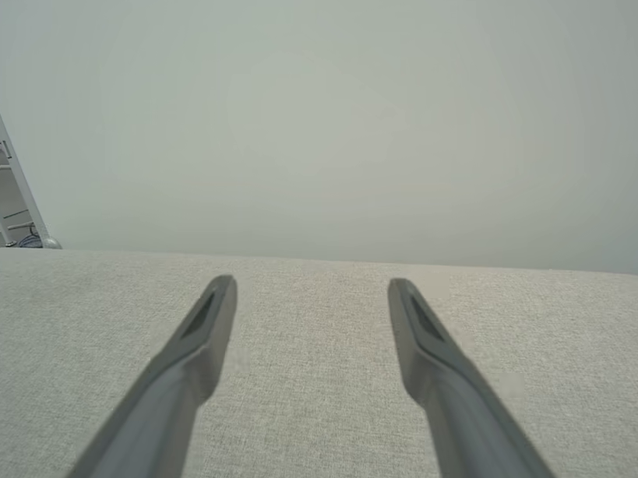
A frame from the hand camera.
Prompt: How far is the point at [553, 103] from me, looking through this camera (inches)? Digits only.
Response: 20.6

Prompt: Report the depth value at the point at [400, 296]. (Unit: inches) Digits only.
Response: 3.9

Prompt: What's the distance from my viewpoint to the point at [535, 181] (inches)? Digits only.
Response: 22.6

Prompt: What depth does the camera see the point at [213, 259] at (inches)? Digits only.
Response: 18.2

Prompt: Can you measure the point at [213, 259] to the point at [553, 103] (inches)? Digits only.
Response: 19.3

